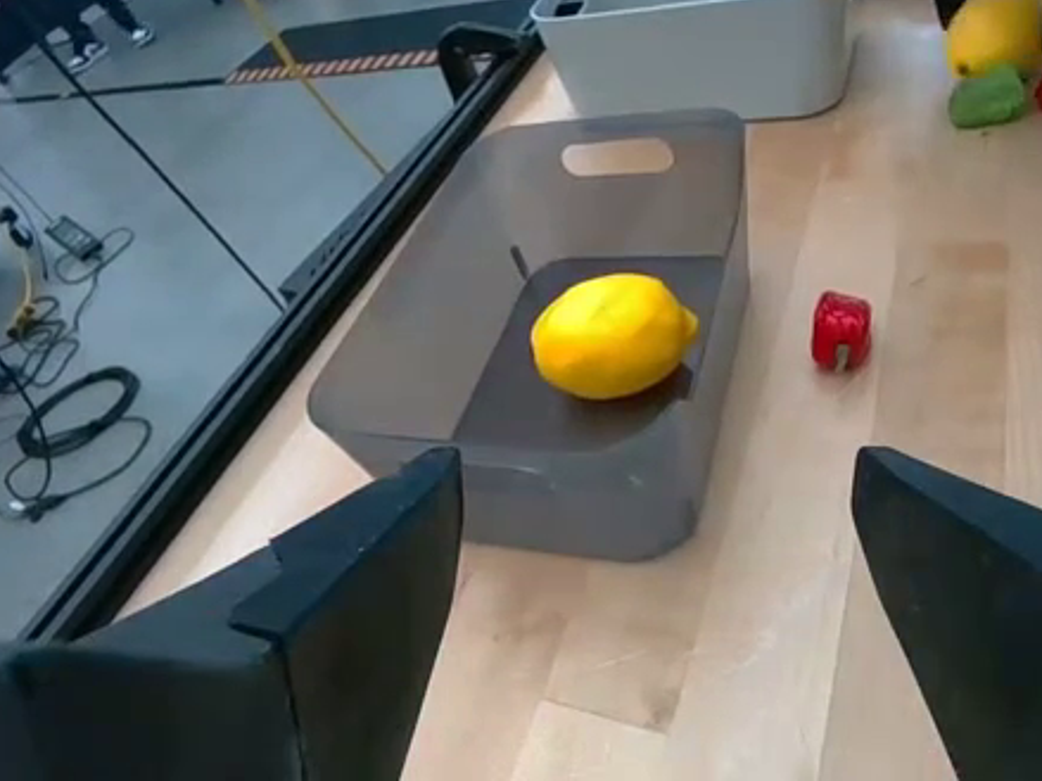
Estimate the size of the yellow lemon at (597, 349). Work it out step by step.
Actual span: about 6.3 cm
Opposite edges: (556, 388), (666, 287)
Apparent span = sqrt((666 - 556)^2 + (388 - 287)^2) = 149 px
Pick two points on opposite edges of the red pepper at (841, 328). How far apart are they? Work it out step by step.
Actual span: about 3.1 cm
Opposite edges: (841, 295), (841, 369)
Apparent span = 369 - 295 = 74 px
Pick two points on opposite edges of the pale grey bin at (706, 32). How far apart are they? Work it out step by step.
Actual span: about 18.5 cm
Opposite edges: (535, 22), (848, 22)
Apparent span = 848 - 535 = 313 px
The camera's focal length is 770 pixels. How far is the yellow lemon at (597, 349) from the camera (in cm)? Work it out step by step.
Distance from the camera = focal length * actual span / apparent span = 770 * 6.3 / 149 = 32.6 cm
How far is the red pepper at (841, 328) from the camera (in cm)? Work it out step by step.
Distance from the camera = focal length * actual span / apparent span = 770 * 3.1 / 74 = 32.3 cm
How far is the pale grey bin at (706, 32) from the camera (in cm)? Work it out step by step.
Distance from the camera = focal length * actual span / apparent span = 770 * 18.5 / 313 = 45.5 cm
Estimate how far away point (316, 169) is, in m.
2.498
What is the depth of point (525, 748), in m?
0.257
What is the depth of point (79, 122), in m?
3.426
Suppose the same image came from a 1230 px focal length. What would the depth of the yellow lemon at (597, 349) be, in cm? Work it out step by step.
Distance from the camera = focal length * actual span / apparent span = 1230 * 6.3 / 149 = 52.0 cm
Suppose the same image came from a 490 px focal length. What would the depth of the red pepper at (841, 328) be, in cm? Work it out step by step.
Distance from the camera = focal length * actual span / apparent span = 490 * 3.1 / 74 = 20.5 cm
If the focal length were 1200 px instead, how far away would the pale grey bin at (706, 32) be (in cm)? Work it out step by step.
Distance from the camera = focal length * actual span / apparent span = 1200 * 18.5 / 313 = 70.9 cm
